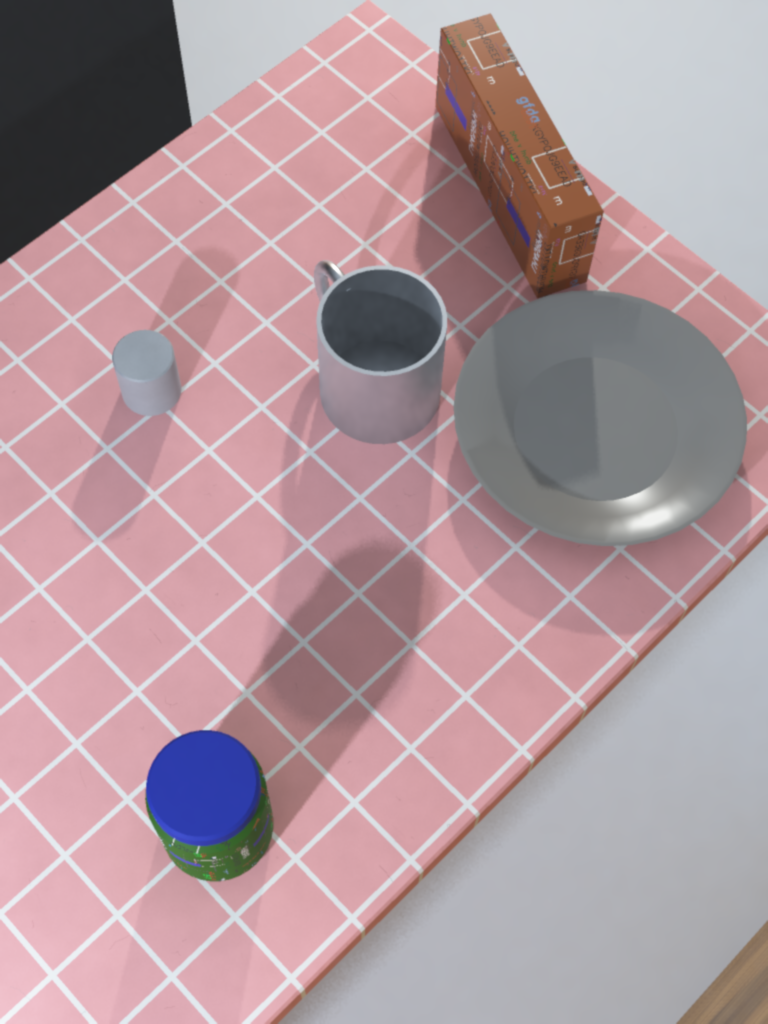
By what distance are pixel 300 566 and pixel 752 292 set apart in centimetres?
107.6

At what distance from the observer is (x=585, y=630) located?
3.140 feet

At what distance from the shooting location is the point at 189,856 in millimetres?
823

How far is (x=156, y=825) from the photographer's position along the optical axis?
0.817 m

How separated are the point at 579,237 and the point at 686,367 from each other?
11.7cm

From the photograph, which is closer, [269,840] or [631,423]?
[269,840]

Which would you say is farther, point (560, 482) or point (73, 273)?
point (73, 273)

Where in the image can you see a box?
[516, 156]

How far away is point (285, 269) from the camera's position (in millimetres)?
1077

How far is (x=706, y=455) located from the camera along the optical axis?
999 mm

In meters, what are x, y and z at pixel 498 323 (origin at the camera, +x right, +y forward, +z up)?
(0.080, 1.030, 0.132)

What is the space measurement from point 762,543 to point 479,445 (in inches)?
31.94

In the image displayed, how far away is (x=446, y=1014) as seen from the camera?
4.850 feet

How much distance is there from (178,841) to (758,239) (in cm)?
134.8

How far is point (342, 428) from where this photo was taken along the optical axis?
1013mm

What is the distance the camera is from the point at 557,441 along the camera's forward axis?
101.3cm

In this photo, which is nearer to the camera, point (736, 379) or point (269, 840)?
point (269, 840)

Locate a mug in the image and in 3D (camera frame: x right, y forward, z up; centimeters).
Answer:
[379,339], at (-0.3, 104.5, 12.2)

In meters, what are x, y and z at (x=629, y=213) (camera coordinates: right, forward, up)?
(0.184, 1.103, 0.223)
